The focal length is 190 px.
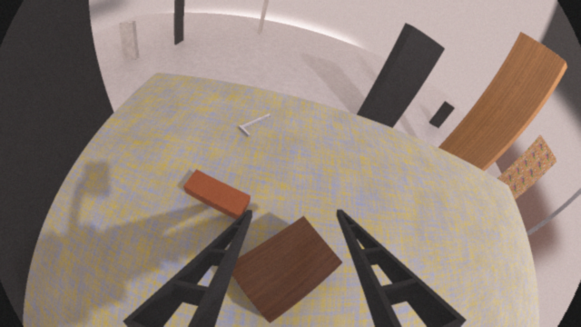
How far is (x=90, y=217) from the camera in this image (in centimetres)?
12.2

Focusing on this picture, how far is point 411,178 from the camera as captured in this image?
0.278 m

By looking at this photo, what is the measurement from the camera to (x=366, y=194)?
0.233m

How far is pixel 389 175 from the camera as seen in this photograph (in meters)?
0.267

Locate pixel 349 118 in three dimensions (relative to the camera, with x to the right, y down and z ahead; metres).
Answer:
(0.107, -0.081, 0.333)

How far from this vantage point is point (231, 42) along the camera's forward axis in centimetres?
208.1

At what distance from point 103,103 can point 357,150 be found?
0.620m

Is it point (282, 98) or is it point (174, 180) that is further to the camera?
point (282, 98)

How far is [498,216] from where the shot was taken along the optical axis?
0.300 m

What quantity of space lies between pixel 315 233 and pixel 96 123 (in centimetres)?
58.4

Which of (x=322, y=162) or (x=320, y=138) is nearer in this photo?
(x=322, y=162)

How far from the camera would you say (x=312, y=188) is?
0.721 feet

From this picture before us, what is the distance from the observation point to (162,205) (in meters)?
0.161

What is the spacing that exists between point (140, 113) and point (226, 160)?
6.60 inches

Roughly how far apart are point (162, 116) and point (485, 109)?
1.763 meters

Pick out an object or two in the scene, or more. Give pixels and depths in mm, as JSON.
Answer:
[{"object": "block", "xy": [285, 269], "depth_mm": 131}, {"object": "hex key", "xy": [252, 123], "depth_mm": 258}]

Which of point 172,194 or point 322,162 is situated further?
point 322,162

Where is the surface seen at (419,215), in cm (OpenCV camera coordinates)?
(18.9, 7.6, 23.4)
